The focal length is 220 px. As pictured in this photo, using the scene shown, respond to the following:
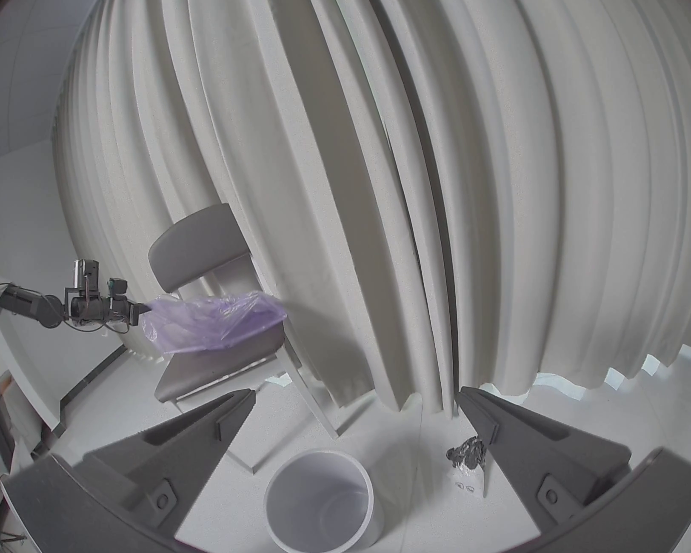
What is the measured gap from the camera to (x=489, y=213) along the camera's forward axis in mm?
401

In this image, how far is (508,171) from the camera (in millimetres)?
331

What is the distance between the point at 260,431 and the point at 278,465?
0.606 feet

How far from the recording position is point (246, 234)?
2.155 ft

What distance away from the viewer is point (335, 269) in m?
0.588

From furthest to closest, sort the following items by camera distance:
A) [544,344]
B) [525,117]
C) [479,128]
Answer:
[544,344], [479,128], [525,117]

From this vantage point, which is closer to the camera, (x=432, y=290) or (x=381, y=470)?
(x=432, y=290)

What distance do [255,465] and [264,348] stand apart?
1.729ft

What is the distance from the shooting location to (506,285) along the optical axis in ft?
1.431

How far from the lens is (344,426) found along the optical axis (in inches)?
26.26

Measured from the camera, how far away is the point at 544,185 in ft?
0.986

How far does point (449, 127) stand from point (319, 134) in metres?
0.228

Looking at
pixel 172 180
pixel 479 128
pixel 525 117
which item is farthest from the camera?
pixel 172 180

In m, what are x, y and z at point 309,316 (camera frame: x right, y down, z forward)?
(-0.101, 0.110, 0.601)

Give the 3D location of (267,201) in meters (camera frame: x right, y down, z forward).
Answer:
(-0.184, -0.177, 0.493)

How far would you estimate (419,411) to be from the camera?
0.632m

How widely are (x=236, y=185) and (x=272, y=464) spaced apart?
0.853 metres

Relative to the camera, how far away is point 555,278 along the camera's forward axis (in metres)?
0.377

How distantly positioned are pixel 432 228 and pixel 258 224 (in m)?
0.385

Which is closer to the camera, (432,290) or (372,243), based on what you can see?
(432,290)

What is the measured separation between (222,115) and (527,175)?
2.144 ft

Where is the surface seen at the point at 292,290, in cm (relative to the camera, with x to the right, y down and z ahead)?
(-13.8, 3.6, 56.6)

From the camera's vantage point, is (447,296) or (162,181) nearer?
(447,296)
